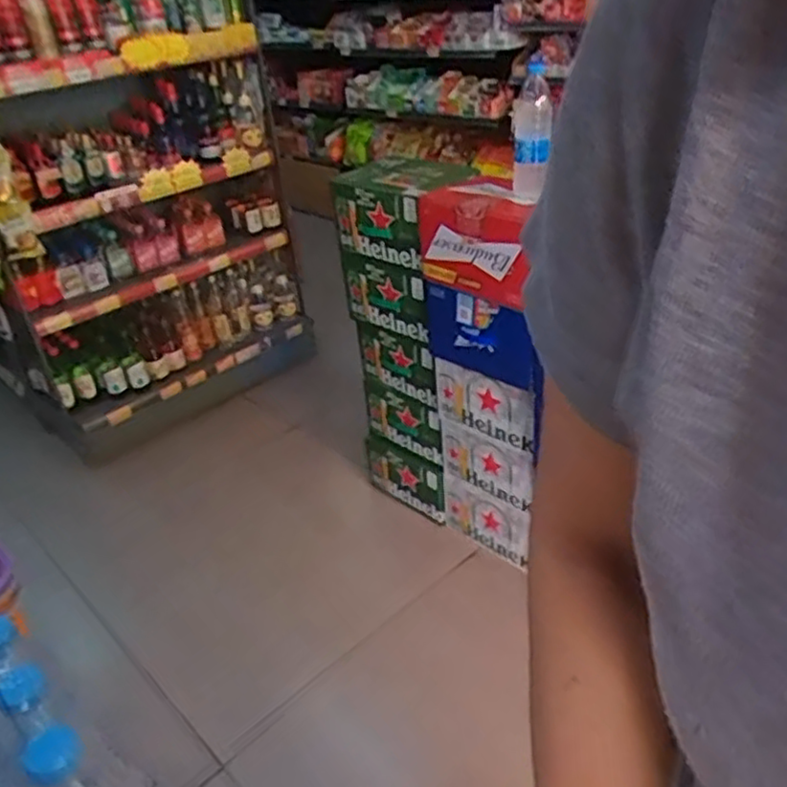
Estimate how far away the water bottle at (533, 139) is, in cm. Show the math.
Endpoints: (538, 58), (527, 200)
Real size ≈ 26.1 cm
Size in pixels = √((538 − 527)² + (200 − 58)²) = 142 px
Focal length ≈ 700 px
Depth = focal length × real size ÷ size in pixels = 700 × 26.1 ÷ 142 = 128.7 cm
